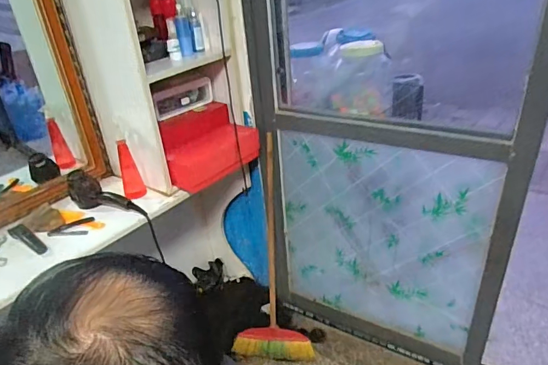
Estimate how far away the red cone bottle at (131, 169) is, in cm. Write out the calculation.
Endpoints: (123, 139), (136, 198)
Actual span: about 18.9 cm
Span in pixels = sqrt((136 - 123)^2 + (198 - 139)^2) = 60 px
Focal length: about 430 px
Depth = focal length * actual span / span in pixels = 430 * 18.9 / 60 = 135.4 cm
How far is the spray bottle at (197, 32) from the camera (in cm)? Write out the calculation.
Endpoints: (192, 7), (199, 52)
Actual span: about 14.4 cm
Span in pixels = sqrt((199 - 192)^2 + (52 - 7)^2) = 46 px
Depth = focal length * actual span / span in pixels = 430 * 14.4 / 46 = 134.6 cm
